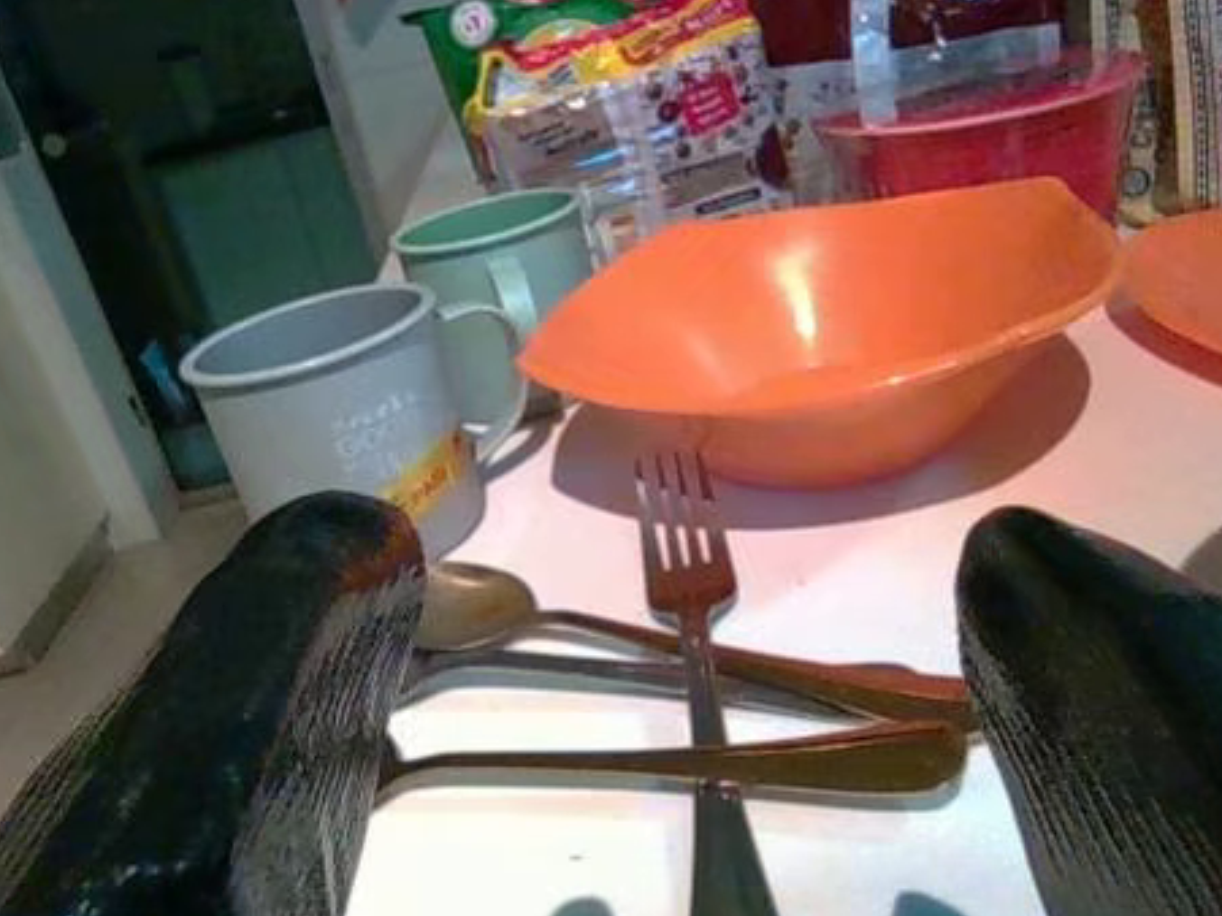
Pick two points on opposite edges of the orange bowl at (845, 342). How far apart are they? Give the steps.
True span ≈ 14.4 cm
Opposite edges: (540, 382), (1083, 312)
Span in pixels = √((1083 − 540)² + (382 − 312)²) = 547 px
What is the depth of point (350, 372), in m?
0.318
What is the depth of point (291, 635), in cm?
7.4
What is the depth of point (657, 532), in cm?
32.6
